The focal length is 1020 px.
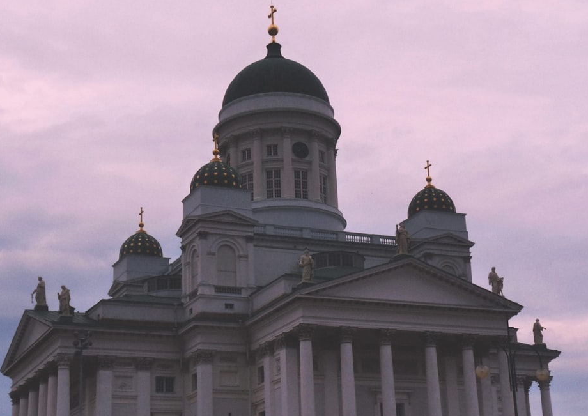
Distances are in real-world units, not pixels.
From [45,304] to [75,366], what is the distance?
24.2ft

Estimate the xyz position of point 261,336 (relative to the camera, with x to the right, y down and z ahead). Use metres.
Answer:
(-1.93, 7.55, 59.97)

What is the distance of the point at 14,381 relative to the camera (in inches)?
2853

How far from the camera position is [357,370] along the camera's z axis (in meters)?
58.5

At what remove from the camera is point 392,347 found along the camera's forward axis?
5955cm

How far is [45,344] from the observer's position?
64125mm

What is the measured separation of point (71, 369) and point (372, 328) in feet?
63.7

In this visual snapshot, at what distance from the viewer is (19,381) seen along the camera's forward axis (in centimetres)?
7089

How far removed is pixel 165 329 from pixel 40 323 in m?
8.35

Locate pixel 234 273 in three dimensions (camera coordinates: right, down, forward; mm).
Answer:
(-3695, 4070, 63117)

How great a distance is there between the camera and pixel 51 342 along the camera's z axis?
62841 millimetres

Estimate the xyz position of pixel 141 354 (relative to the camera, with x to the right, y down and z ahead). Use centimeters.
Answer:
(-931, 894, 6240)

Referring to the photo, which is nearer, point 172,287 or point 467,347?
point 467,347

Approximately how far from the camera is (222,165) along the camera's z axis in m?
65.7

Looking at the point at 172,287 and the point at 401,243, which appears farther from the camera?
the point at 172,287

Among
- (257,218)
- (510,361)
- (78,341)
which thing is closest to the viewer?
(510,361)

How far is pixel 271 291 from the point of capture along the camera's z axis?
59334 millimetres

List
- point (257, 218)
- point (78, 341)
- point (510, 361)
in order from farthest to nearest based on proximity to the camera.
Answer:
point (257, 218) → point (78, 341) → point (510, 361)

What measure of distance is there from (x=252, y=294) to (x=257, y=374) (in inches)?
195

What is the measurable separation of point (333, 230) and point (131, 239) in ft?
56.6

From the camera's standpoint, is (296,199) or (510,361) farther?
(296,199)

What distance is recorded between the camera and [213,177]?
2549 inches

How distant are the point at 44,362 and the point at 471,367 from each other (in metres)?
26.5
